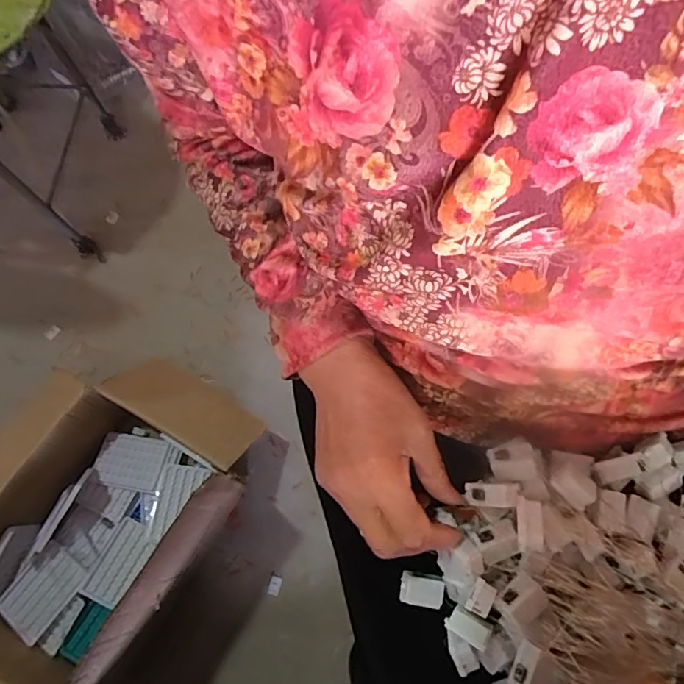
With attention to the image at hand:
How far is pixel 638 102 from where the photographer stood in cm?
14.6

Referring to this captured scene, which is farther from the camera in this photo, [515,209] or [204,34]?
[204,34]

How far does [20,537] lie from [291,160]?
87.6 cm

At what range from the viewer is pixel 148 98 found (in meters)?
1.282

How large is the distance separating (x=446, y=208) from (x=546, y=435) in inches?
8.19

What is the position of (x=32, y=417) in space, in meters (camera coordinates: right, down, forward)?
(-0.535, 0.131, 0.863)

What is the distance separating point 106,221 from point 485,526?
1.070m

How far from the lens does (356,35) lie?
163mm

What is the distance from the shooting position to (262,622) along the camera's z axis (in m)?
0.848

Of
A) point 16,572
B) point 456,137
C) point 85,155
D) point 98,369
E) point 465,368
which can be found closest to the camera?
point 456,137

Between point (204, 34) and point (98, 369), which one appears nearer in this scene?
point (204, 34)

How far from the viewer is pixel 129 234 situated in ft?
3.808

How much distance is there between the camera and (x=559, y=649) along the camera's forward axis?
0.924 ft

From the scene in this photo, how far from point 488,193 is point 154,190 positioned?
1256mm

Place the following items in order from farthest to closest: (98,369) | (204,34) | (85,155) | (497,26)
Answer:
(85,155)
(98,369)
(204,34)
(497,26)

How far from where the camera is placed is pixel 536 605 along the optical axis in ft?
0.944

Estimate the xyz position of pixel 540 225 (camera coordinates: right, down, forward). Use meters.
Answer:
(0.072, -0.042, 0.180)

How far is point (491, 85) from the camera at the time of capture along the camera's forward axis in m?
0.160

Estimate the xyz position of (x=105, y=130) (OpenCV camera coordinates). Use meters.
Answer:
(-0.554, -0.495, 1.167)

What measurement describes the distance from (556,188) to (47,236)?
1.270 meters

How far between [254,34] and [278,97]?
2.4 centimetres

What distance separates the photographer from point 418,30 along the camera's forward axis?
0.157 metres
